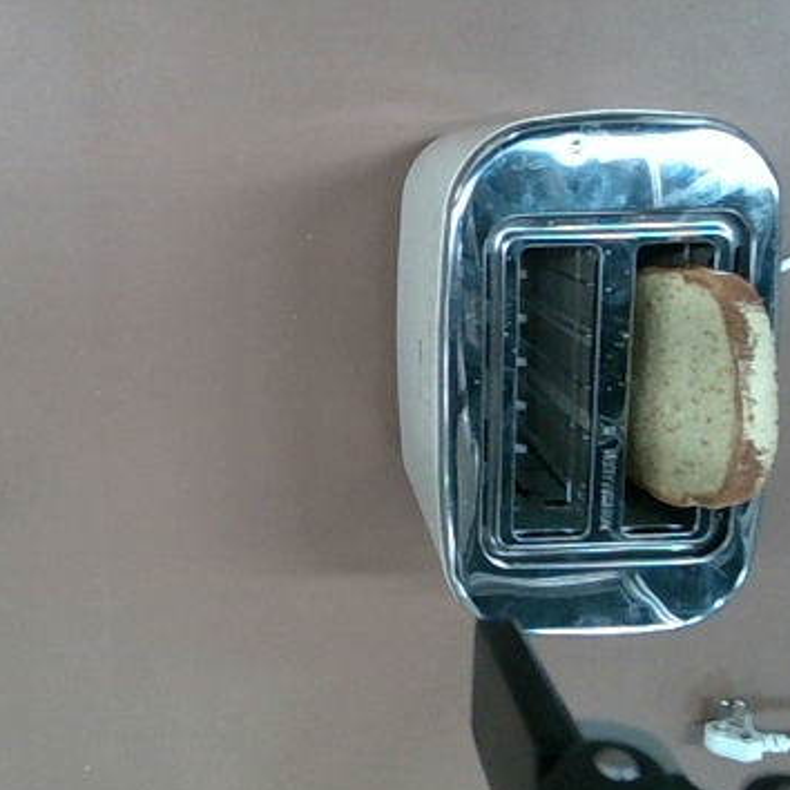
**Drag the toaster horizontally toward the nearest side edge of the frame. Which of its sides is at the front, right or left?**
right

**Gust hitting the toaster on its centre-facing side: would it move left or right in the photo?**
right

